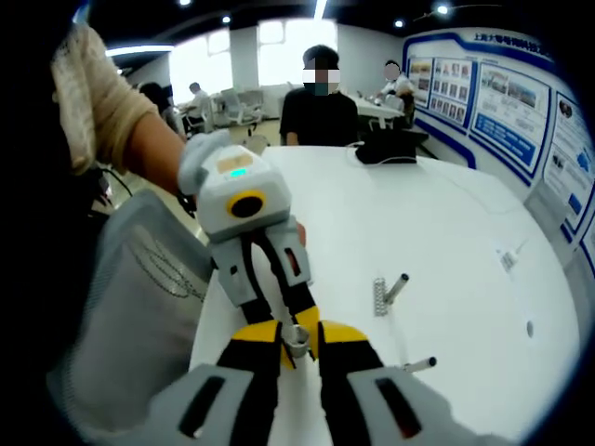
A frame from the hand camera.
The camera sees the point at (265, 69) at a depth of 124.8 in.
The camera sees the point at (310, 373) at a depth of 6.7 in.
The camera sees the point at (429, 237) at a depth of 12.4 in.
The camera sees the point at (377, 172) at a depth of 19.5 in.
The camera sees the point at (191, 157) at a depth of 4.7 in.
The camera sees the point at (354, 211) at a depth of 14.5 in.
